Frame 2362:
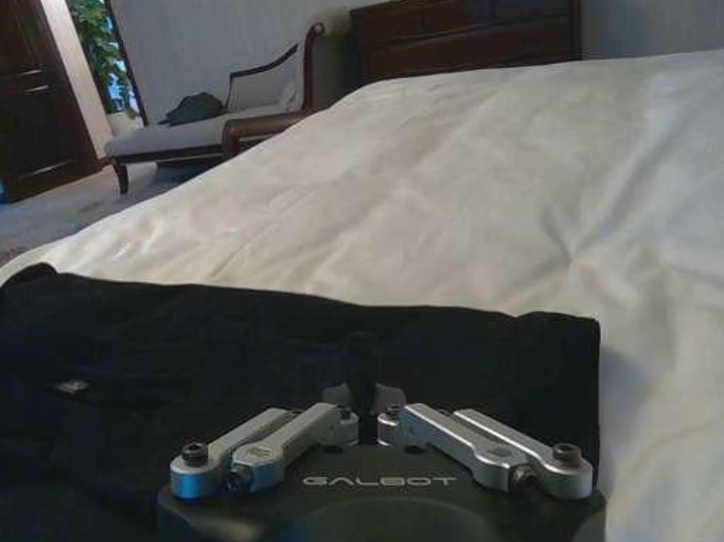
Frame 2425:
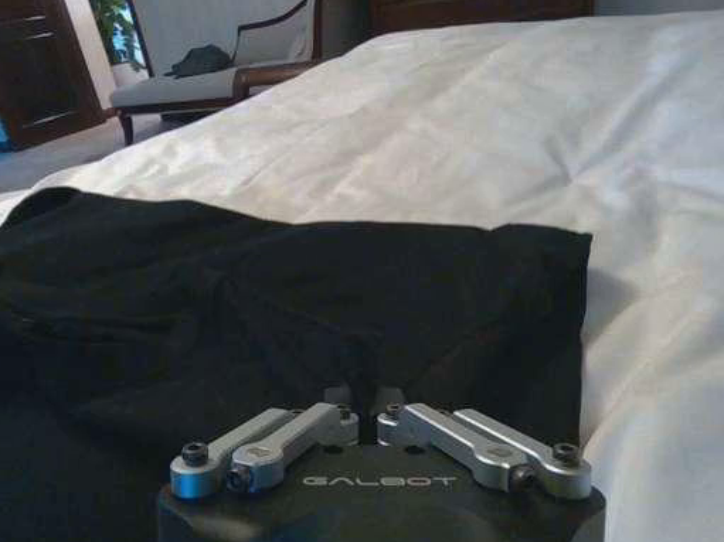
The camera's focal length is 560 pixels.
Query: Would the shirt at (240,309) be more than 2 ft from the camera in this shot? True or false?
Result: false
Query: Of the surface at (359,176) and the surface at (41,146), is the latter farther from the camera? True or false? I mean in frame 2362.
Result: true
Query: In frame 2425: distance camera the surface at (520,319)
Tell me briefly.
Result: About 1.0 ft from the camera.
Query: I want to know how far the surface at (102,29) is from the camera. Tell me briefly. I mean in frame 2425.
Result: Somewhere near 16.1 ft.
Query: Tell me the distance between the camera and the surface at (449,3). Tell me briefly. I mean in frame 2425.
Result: Somewhere near 9.5 ft.
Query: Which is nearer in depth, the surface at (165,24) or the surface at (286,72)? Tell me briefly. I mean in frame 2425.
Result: The surface at (286,72).
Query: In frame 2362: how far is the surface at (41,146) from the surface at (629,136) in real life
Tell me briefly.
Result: Close to 15.9 ft.
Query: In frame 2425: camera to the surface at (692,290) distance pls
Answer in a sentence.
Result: The camera is 1.1 ft from the surface at (692,290).
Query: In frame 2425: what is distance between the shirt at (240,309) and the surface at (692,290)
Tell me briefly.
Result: Estimated: 0.8 ft.
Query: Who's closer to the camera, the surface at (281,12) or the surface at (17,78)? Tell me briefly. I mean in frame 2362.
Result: The surface at (281,12), by the look of it.
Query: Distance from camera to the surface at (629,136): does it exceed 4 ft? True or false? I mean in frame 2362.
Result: false
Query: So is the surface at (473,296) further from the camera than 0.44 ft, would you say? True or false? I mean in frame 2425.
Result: true
